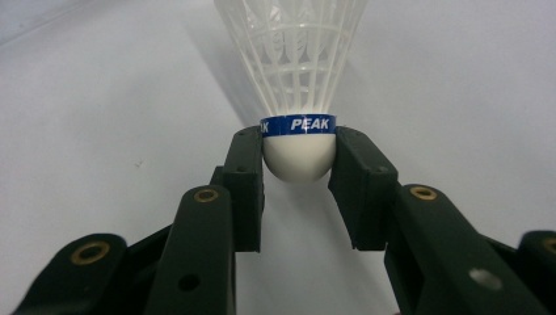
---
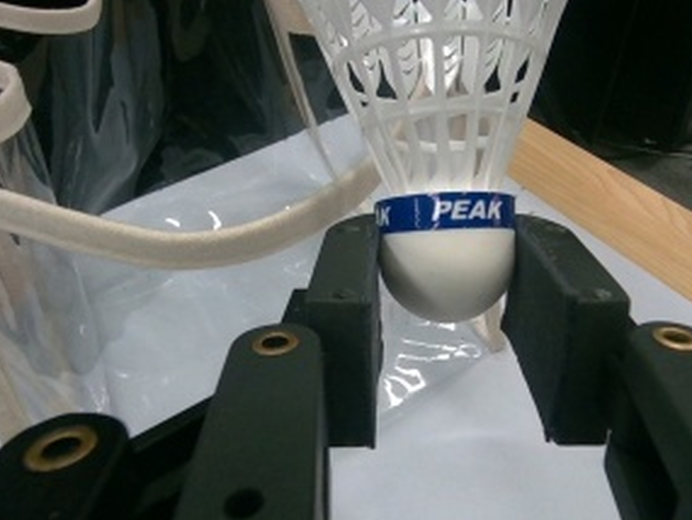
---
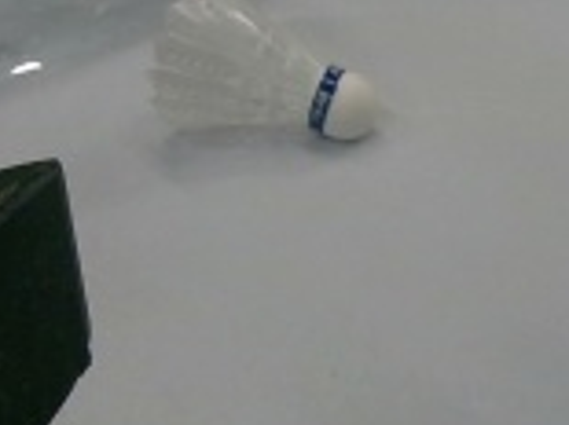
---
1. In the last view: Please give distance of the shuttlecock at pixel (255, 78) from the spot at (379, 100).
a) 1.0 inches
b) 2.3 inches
b
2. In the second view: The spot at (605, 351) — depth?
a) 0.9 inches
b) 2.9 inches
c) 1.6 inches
b
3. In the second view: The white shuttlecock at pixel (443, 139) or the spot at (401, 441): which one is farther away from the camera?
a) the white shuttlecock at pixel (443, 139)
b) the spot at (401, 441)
b
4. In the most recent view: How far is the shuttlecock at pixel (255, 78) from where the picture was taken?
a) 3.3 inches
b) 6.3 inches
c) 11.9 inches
c
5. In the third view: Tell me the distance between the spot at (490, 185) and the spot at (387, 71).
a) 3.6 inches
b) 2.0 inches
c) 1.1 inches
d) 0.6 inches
a
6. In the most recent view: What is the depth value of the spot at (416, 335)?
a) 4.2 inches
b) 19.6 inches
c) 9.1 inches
c
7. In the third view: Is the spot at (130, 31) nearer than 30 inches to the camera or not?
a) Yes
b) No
a
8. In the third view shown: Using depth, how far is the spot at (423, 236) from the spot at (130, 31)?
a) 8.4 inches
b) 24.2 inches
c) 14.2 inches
a
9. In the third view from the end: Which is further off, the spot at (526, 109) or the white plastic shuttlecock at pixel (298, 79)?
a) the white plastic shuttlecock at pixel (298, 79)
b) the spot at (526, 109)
b
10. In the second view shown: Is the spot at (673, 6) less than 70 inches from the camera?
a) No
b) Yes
b
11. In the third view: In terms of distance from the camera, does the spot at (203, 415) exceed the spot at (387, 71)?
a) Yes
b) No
b
